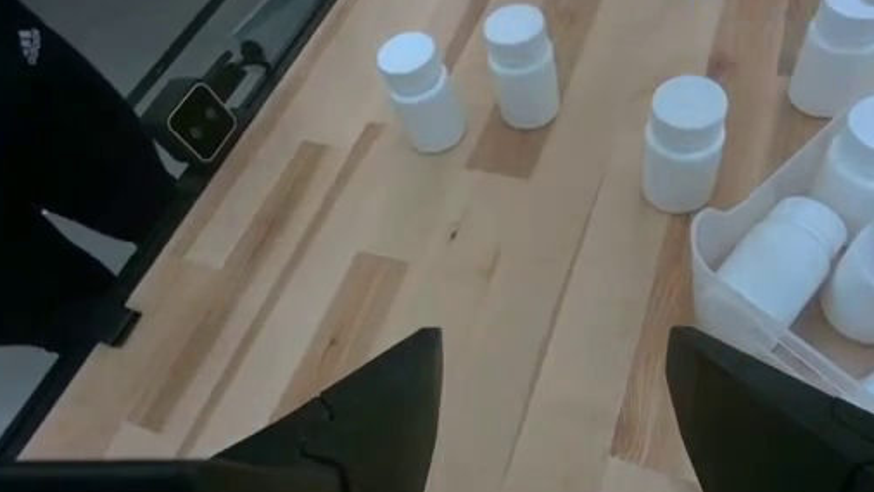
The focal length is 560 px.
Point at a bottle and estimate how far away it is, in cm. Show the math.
Position in the image: (519, 42)
Edge pixels: (509, 5), (536, 126)
Size in pixels = sqrt((536 - 509)**2 + (126 - 5)**2) = 124 px
Actual size ~ 7.6 cm
Depth = focal length * actual size / size in pixels = 560 * 7.6 / 124 = 34.3 cm
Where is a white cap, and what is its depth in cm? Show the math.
Position in the image: (410, 66)
Edge pixels: (400, 35), (420, 94)
Size in pixels = sqrt((420 - 400)**2 + (94 - 35)**2) = 62 px
Actual size ~ 3.8 cm
Depth = focal length * actual size / size in pixels = 560 * 3.8 / 62 = 34.3 cm
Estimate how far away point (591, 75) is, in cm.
38.9
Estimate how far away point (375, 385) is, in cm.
7.8
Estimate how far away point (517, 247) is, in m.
0.330
